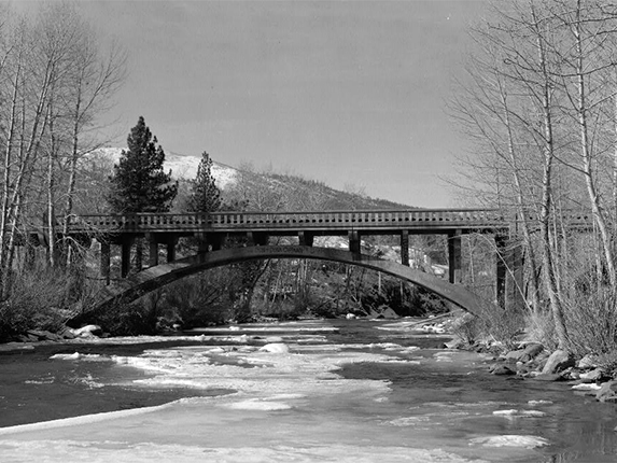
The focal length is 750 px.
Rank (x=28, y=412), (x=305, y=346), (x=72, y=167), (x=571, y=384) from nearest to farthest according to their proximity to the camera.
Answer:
(x=28, y=412) → (x=571, y=384) → (x=305, y=346) → (x=72, y=167)

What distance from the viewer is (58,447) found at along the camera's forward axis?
802 cm

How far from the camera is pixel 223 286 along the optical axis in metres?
49.6

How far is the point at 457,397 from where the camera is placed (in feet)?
41.6

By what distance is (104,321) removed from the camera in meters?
34.1

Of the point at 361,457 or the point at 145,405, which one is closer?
the point at 361,457

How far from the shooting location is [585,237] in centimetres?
2336

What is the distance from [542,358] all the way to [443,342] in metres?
11.5

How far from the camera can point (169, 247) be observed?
1589 inches

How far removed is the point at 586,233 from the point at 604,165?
5342 mm

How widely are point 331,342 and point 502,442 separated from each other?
20911 millimetres

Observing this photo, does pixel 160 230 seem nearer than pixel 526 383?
No

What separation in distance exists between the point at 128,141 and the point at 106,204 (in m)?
10.6

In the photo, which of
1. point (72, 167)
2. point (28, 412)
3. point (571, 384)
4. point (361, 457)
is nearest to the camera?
point (361, 457)

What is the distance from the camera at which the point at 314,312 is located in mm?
64811

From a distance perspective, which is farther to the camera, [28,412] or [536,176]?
[536,176]

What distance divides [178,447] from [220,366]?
10239 millimetres

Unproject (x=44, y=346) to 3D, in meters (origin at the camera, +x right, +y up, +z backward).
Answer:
(-8.86, -3.85, -25.28)

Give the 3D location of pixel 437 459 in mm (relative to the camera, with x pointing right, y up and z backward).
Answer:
(1292, -2277, -7511)

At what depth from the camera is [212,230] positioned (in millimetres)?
38268

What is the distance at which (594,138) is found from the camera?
16.2 m

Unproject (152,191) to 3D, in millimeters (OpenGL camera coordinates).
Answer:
(-11159, 2886, -53759)

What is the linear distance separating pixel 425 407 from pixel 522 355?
834cm
